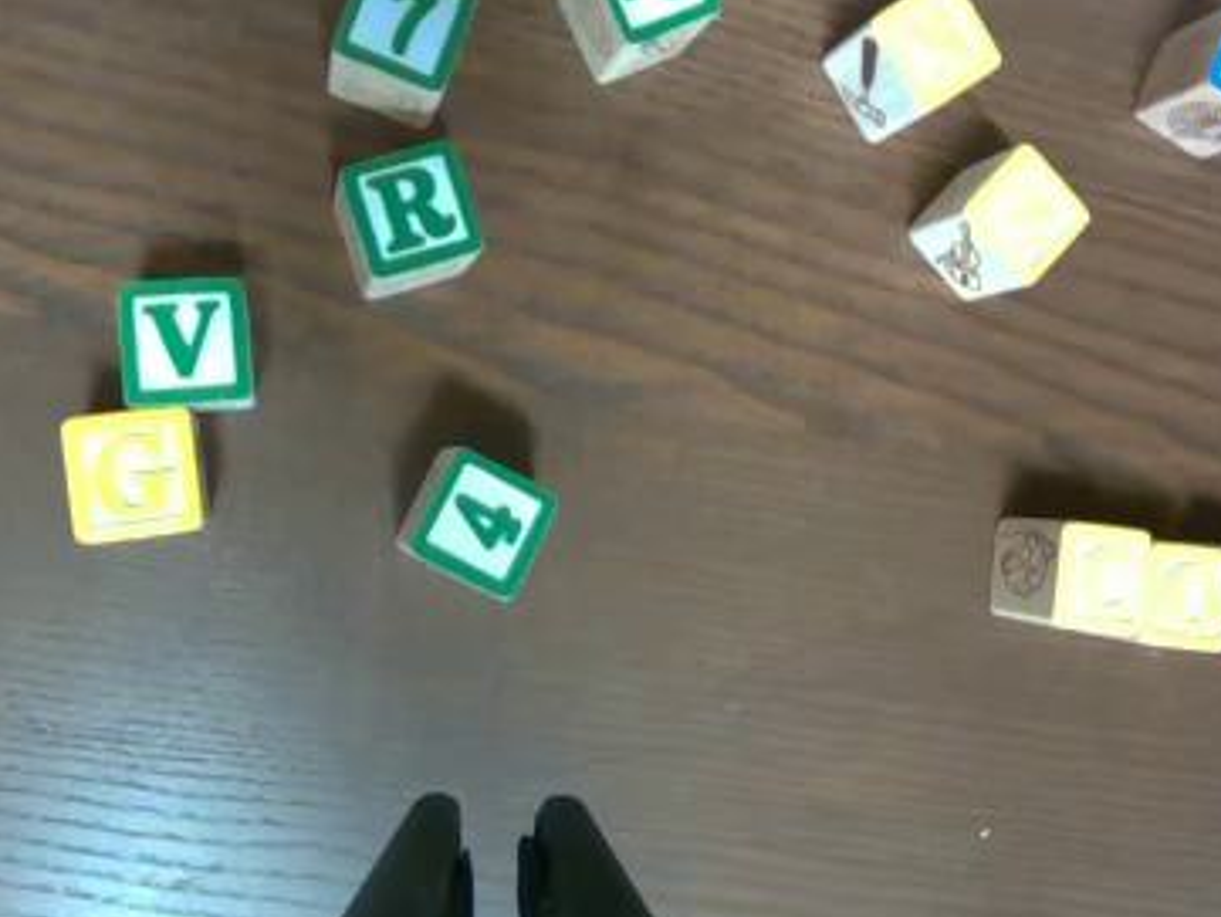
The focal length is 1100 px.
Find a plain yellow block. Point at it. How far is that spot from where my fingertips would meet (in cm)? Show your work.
Where the fingertips would meet: at (477, 857), depth ≈ 9.5 cm
Plain yellow block: at (130, 448), depth ≈ 26.3 cm
Ahead = object depth - fingertip depth = 26.3 - 9.5 = 16.8 cm
Right of the fingertips ≈ -8.5 cm
Down from the fingertips ≈ -3.9 cm
Total distance = sqrt(ahead^2 + right^2 + down^2) = sqrt(16.8^2 + (-8.5)^2 + (-3.9)^2) = 19.2 cm
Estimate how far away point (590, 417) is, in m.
0.316
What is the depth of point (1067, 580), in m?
0.310
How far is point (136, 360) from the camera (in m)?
0.264
